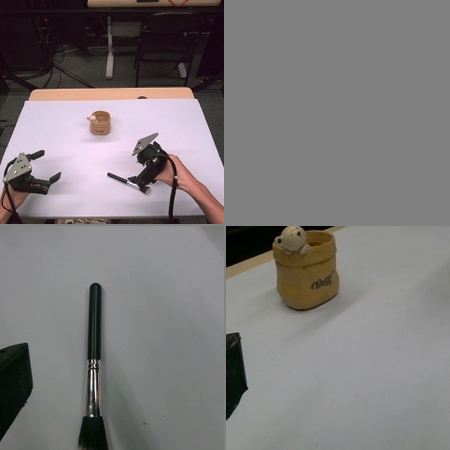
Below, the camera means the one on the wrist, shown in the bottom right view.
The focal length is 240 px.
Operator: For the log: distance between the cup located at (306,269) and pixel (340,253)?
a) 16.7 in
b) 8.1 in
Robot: b
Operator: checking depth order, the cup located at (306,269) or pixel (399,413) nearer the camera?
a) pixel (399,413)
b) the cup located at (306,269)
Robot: a
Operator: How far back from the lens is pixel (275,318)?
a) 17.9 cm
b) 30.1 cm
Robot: b
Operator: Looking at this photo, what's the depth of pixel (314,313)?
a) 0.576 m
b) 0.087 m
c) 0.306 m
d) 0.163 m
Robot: c
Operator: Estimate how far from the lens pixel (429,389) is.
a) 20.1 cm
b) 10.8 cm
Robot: a
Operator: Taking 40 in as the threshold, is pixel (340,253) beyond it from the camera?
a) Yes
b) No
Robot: b
